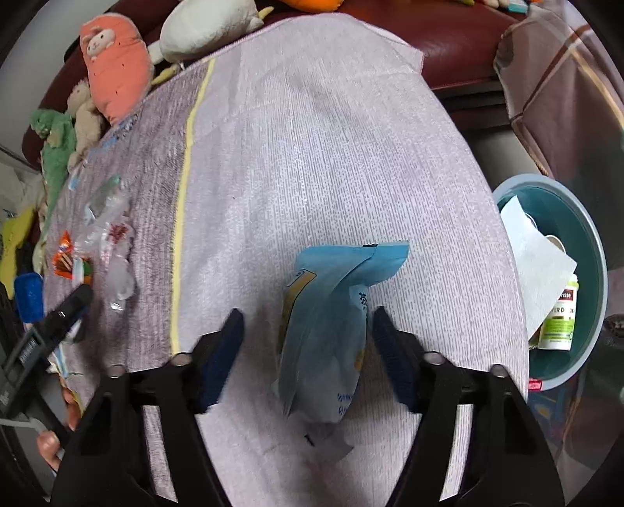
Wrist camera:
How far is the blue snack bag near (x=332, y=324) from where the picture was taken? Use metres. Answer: Looks like 0.106 m.
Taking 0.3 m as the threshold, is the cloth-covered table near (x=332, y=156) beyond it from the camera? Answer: no
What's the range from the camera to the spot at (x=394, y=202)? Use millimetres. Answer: 147 mm from the camera.
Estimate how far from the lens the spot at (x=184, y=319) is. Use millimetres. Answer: Maybe 170 mm.
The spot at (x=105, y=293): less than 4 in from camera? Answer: no
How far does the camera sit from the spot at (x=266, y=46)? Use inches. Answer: The depth is 9.9 in.
